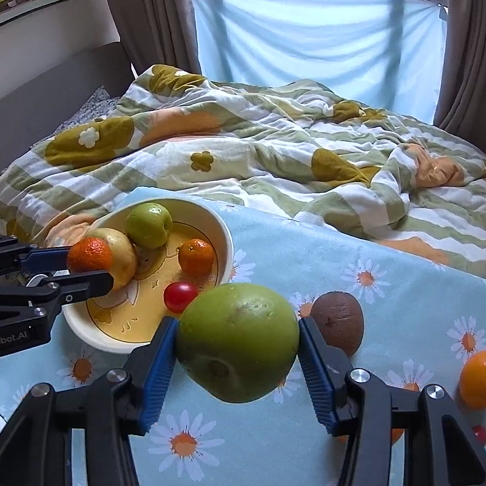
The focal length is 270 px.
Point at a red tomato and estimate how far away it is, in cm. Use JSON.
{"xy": [180, 293], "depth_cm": 24.4}
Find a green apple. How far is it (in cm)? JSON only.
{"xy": [236, 344], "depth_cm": 9.6}
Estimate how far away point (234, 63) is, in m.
1.242
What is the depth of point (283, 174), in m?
0.677
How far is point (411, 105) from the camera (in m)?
1.010
